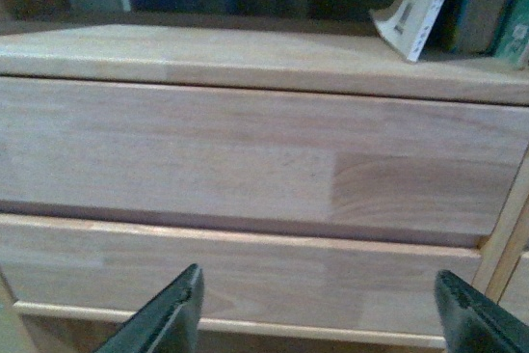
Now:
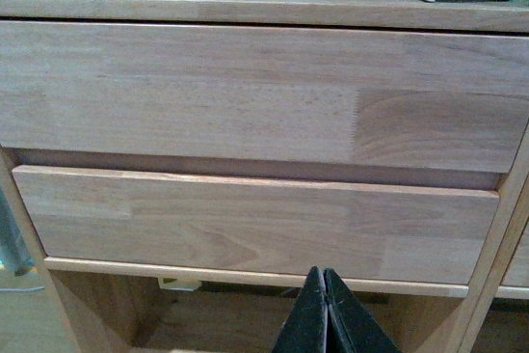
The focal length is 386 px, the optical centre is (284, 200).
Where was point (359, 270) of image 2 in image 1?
[339, 321]
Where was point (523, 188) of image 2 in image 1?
[505, 249]
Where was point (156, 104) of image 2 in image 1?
[125, 161]
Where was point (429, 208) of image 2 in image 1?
[409, 266]
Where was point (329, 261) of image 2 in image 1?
[307, 312]
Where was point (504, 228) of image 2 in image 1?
[486, 285]
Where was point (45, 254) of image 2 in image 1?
[14, 298]
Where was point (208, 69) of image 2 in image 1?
[178, 130]
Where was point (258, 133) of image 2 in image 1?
[232, 192]
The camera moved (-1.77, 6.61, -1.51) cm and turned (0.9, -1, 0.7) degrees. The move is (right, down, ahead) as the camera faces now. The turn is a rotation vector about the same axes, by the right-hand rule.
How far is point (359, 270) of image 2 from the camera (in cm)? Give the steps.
Match in image 1: (339, 321)
Lens distortion: small
With the camera's turn undone = (339, 321) rotated by (-0.9, 1, -0.7) degrees = (348, 327)
Disparity in y = 327 - 270 = 57 px
Pixels from centre = 327 - 200 = 127 px
Depth = (focal length * move down - pixels from centre * move ahead) / disparity = (386 * 6.61 - 127 * (-1.51)) / 57 = (2551.46 - (-191.77)) / 57 = 2743.23 / 57 = 48.1 cm
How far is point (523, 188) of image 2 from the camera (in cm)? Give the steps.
Match in image 1: (505, 249)
Lens distortion: small
With the camera's turn undone = (505, 249) rotated by (-0.9, 1, -0.7) degrees = (515, 253)
Disparity in y = 253 - 188 = 65 px
Pixels from centre = 253 - 200 = 53 px
Depth = (focal length * move down - pixels from centre * move ahead) / disparity = (386 * 6.61 - 53 * (-1.51)) / 65 = (2551.46 - (-80.03)) / 65 = 2631.49 / 65 = 40.5 cm
